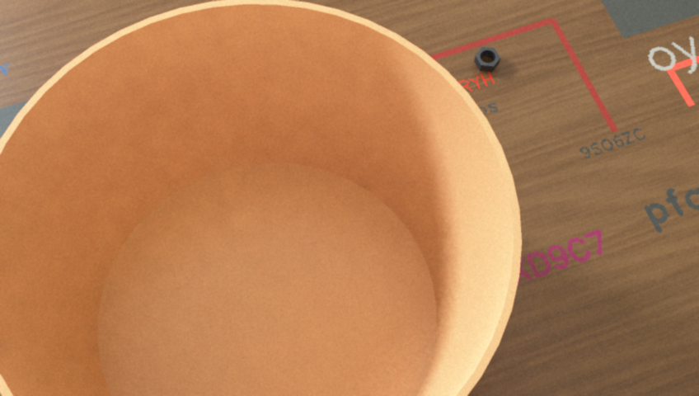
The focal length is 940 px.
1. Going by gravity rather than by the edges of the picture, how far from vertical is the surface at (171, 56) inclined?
About 7°
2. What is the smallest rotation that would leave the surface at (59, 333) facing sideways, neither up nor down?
About 13°
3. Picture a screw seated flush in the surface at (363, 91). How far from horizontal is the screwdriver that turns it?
About 10°
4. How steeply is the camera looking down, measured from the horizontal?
About 64°
